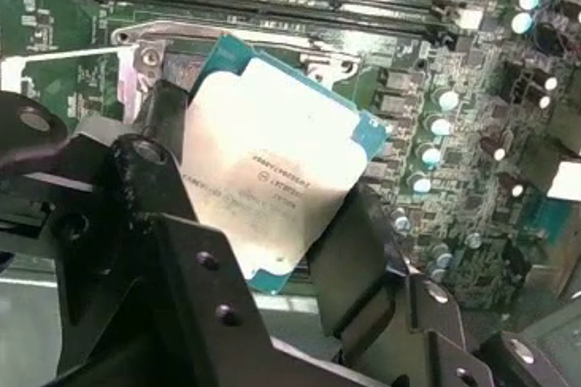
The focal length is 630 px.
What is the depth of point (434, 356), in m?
0.096
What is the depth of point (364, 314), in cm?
12.7
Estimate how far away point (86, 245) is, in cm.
10.7
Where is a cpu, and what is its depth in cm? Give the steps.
Pixel: (269, 175)
Opposite edges: (186, 112), (334, 216)
Apparent size = sqrt((334 - 186)**2 + (216 - 112)**2) = 181 px
Actual size ~ 4.3 cm
Distance = focal length * actual size / apparent size = 630 * 4.3 / 181 = 15.0 cm
